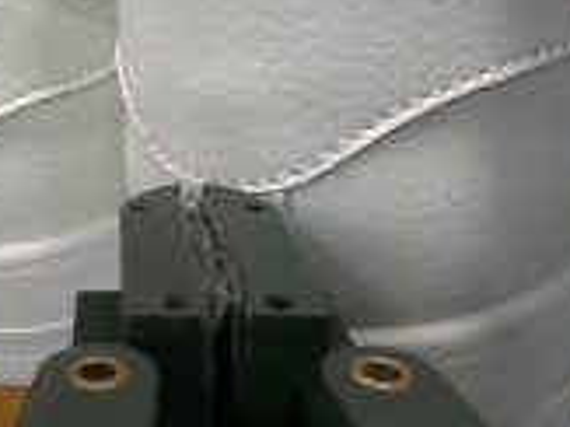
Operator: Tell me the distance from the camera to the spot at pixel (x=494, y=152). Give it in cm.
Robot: 9.1 cm.
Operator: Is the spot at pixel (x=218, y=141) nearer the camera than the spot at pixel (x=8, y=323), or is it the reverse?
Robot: The spot at pixel (x=218, y=141).
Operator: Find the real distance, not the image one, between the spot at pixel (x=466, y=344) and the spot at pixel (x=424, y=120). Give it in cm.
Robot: 3.0 cm.
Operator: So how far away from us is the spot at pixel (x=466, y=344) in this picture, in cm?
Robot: 10.1 cm.
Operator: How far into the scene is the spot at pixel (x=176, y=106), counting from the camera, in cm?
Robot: 10.0 cm.
